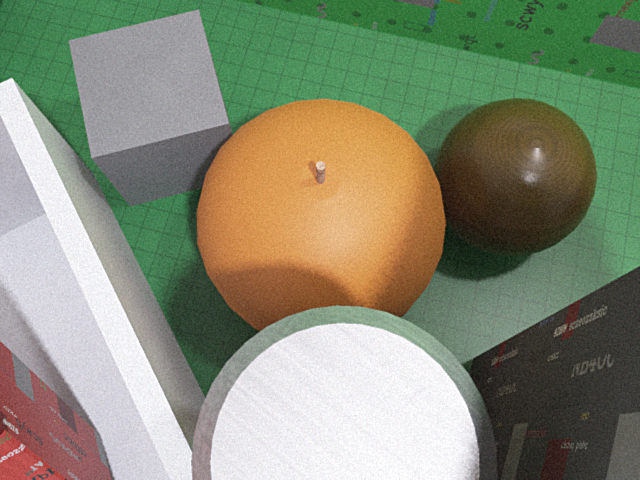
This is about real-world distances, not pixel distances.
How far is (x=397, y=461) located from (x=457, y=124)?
15.1 centimetres

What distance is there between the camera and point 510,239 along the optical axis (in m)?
0.22

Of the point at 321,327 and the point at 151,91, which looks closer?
the point at 321,327

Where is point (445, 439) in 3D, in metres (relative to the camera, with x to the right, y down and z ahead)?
(0.021, 0.034, 0.111)

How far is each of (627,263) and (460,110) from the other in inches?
3.58

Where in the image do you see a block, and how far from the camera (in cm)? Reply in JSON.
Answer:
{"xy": [151, 105], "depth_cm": 22.6}

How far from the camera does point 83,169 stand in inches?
9.72

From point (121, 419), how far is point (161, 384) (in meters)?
0.08

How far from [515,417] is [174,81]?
15.5 cm

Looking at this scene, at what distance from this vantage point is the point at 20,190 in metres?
0.24

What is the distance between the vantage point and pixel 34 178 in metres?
0.19

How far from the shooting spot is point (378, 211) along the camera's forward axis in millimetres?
187

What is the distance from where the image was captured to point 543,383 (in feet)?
0.49

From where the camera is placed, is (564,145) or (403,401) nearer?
(403,401)

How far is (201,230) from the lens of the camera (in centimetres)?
20.5

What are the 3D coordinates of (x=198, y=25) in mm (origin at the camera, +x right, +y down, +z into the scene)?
(-44, -77, 236)

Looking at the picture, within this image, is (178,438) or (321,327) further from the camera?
(178,438)

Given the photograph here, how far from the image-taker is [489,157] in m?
0.21
